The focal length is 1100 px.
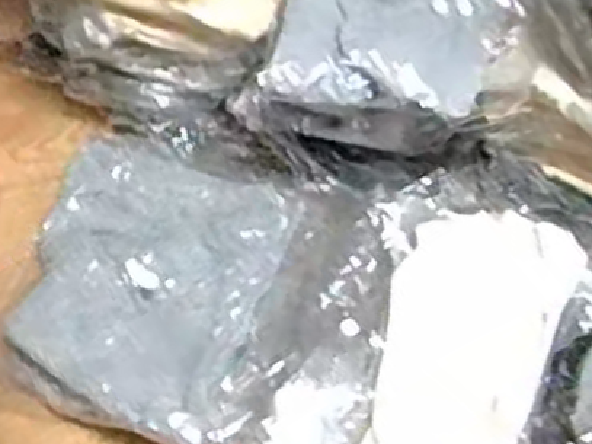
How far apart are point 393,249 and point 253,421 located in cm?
17.5

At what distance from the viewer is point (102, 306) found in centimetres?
85.0

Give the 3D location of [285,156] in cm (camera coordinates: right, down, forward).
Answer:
(-1.0, -5.4, 92.5)

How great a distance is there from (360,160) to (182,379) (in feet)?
0.837

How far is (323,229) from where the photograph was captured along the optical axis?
35.01 inches

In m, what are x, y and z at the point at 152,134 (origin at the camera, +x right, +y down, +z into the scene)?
(-0.128, -0.076, 0.962)

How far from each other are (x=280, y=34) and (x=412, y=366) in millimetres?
264

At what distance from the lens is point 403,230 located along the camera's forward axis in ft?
2.774

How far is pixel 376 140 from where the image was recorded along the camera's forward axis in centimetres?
90.7

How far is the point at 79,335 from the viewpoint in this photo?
830 millimetres

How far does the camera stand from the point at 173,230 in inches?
35.08

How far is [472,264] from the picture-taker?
0.831 m

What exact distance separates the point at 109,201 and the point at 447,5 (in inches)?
12.25

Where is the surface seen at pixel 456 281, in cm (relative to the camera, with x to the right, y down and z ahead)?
(11.6, 4.5, 82.9)

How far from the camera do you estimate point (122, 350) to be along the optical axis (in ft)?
2.699

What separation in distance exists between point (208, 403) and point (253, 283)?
11.5 centimetres

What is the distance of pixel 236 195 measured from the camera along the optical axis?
903 millimetres

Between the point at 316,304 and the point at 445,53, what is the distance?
8.35 inches
